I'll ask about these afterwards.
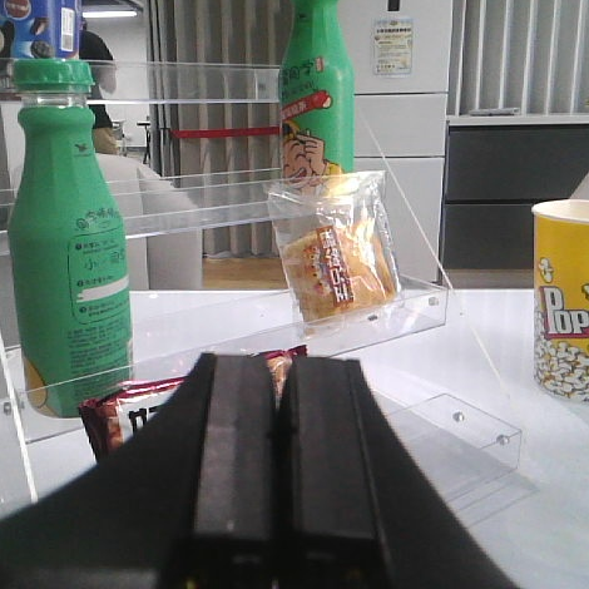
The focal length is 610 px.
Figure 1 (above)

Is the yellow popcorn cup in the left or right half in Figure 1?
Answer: Right.
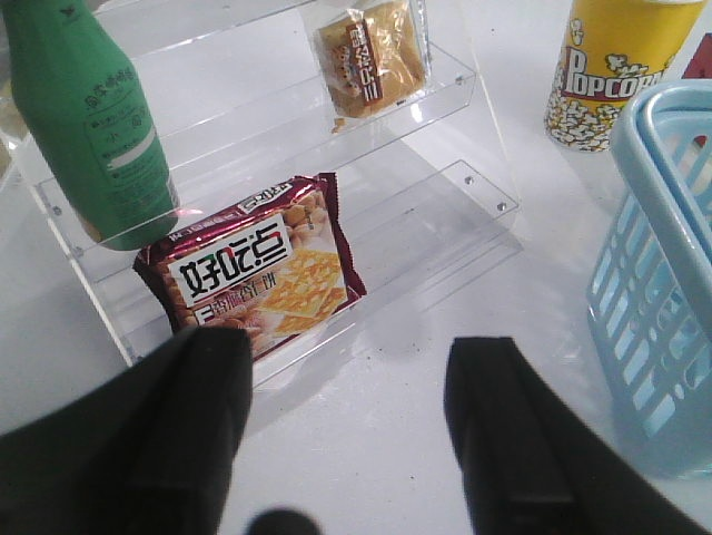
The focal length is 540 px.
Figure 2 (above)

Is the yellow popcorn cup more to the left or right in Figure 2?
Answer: Right.
